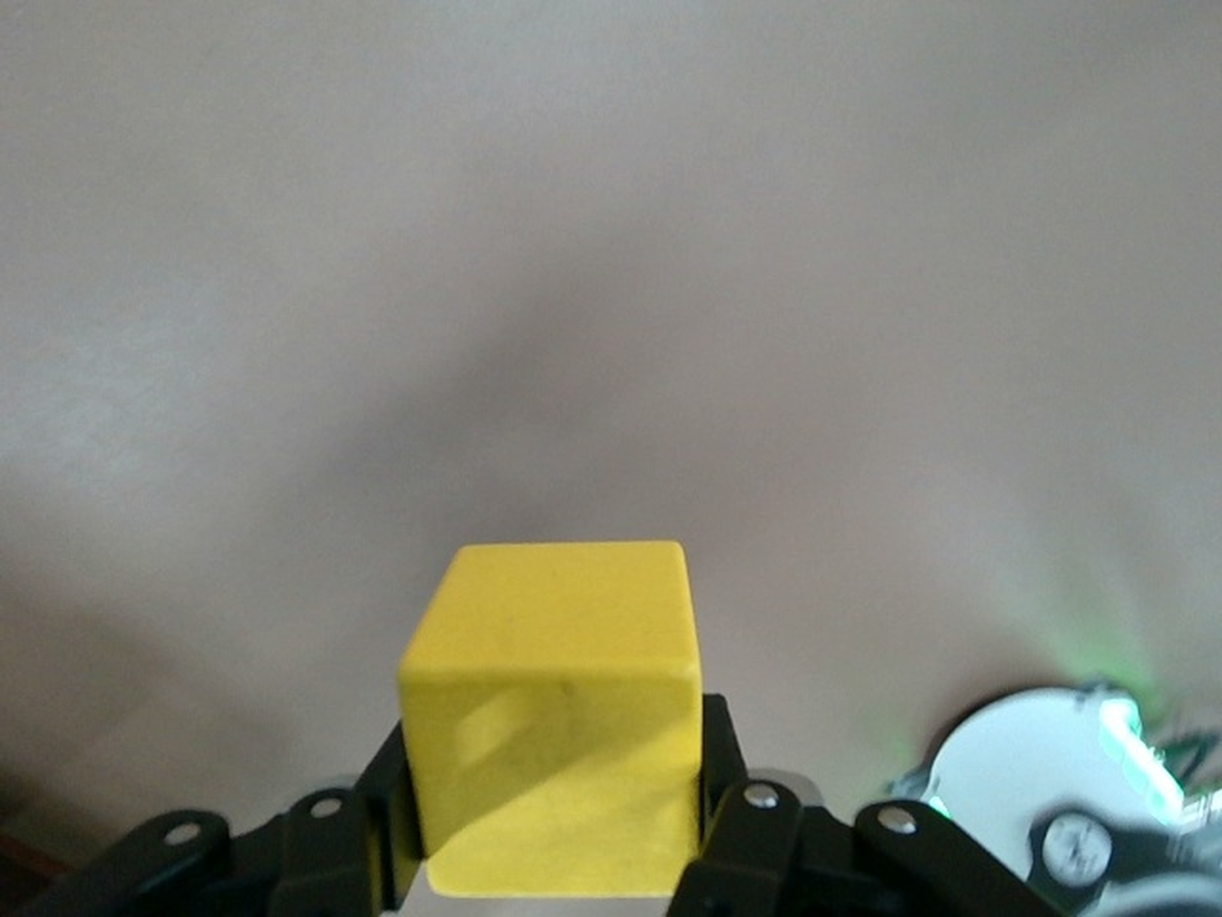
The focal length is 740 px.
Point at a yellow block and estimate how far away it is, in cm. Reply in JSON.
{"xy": [548, 669], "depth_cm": 11.4}
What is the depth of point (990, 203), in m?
0.387
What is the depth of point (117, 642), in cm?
47.2
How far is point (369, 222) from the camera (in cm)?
37.1
